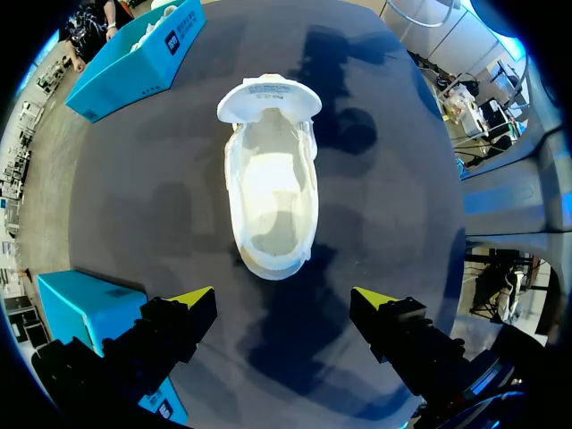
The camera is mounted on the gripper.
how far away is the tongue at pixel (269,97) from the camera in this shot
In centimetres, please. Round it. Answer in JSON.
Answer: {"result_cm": 12}
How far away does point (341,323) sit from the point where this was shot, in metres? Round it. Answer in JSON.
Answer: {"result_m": 0.25}
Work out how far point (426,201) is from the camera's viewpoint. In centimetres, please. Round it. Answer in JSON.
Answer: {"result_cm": 27}
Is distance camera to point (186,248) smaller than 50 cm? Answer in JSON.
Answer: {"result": true}
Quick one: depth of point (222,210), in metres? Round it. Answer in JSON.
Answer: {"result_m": 0.26}
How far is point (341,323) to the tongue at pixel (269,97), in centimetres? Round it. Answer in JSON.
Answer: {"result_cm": 30}
